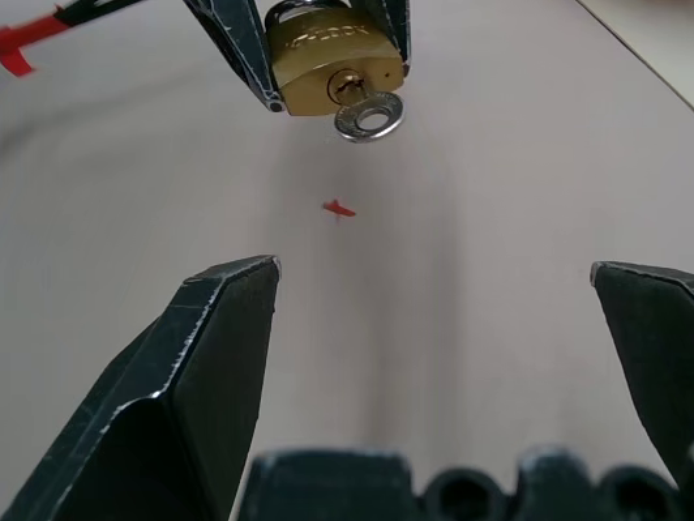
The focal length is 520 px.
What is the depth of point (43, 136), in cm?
25.8
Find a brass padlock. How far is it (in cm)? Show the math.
Pixel: (335, 64)
Opposite edges: (276, 77), (400, 56)
Size in pixels = sqrt((400 - 276)**2 + (77 - 56)**2) = 126 px
Real size ~ 3.1 cm
Distance from the camera = focal length * real size / size in pixels = 520 * 3.1 / 126 = 12.8 cm
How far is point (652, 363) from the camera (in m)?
0.083
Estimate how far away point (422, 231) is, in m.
0.246
